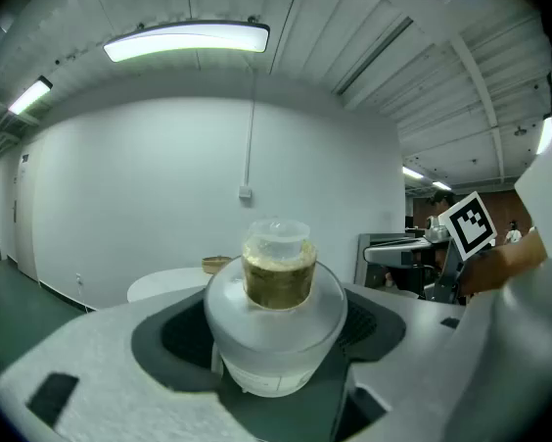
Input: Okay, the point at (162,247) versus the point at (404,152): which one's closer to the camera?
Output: The point at (162,247) is in front.
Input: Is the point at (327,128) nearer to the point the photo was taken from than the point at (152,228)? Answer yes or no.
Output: No.
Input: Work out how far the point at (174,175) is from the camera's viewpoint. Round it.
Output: The depth is 1.0 m.
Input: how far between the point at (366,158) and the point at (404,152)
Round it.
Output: It comes to 1.4 m.
